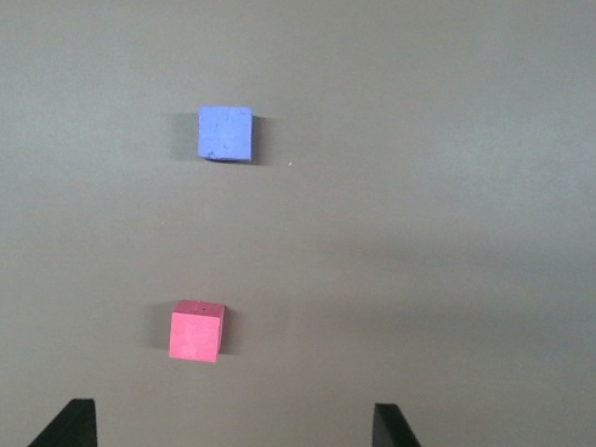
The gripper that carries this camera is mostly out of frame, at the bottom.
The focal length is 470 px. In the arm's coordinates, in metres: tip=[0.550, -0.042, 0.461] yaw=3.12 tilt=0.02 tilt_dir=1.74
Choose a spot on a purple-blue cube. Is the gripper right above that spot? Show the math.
Purple-blue cube: at (225, 125)
Where the gripper would land: (256, 261)
Error right in the picture ≈ -0.032 m
Error up in the picture ≈ 0.167 m
Picture right, in the arm's axes = (cos(yaw), sin(yaw)) = (cos(3.12), sin(3.12)) = (-1.000, 0.022)
Picture up, in the arm's axes = (-sin(yaw), cos(yaw)) = (-0.022, -1.000)
Move = error right * picture right + error up * picture up = -0.032 * (-1.000, 0.022) + 0.167 * (-0.022, -1.000) = (0.028, -0.168) m
New position = tip + move = (0.550, -0.042) + (0.028, -0.168) = (0.578, -0.210) m
Length of the move = sqrt(0.028^2 + (-0.168)^2) = 0.170 m
Lined up (within 0.02 m)? 0.170 >= 0.02, so no
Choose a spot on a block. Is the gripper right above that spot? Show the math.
Block: at (197, 320)
Where the gripper would land: (256, 261)
Error right in the picture ≈ -0.074 m
Error up in the picture ≈ -0.065 m
Picture right, in the arm's axes = (cos(yaw), sin(yaw)) = (cos(3.12), sin(3.12)) = (-1.000, 0.022)
Picture up, in the arm's axes = (-sin(yaw), cos(yaw)) = (-0.022, -1.000)
Move = error right * picture right + error up * picture up = -0.074 * (-1.000, 0.022) + (-0.065) * (-0.022, -1.000) = (0.075, 0.063) m
New position = tip + move = (0.550, -0.042) + (0.075, 0.063) = (0.625, 0.021) m
Length of the move = sqrt(0.075^2 + 0.063^2) = 0.098 m
Lined up (within 0.02 m)? 0.098 >= 0.02, so no
